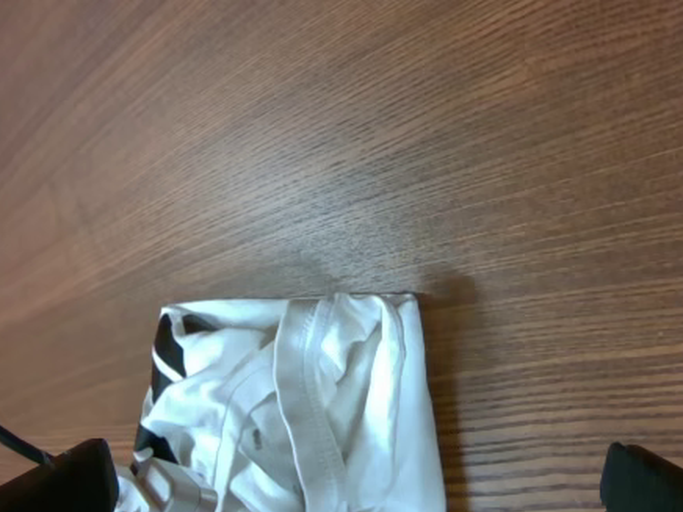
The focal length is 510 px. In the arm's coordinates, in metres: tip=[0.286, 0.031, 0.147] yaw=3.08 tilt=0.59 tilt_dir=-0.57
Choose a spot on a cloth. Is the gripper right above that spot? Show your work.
Cloth: pixel (328, 421)
Where the gripper would land: (548, 311)
Gap right in the picture ≈ -0.101 m
Gap up in the picture ≈ -0.065 m
Picture right, in the arm's axes = (cos(yaw), sin(yaw)) = (cos(3.08), sin(3.08)) = (-0.998, 0.062)
Picture up, in the arm's axes = (-sin(yaw), cos(yaw)) = (-0.062, -0.998)
Move = gap right × picture right + gap up × picture up = -0.101 × (-0.998, 0.062) + (-0.065) × (-0.062, -0.998) = (0.105, 0.059) m
Goal = tip + move = (0.286, 0.031) + (0.105, 0.059) = (0.391, 0.090) m
Distance to move = √(0.105² + 0.059²) = 0.120 m
Lined up (within 0.02 m)? 0.120 ≥ 0.02, so no
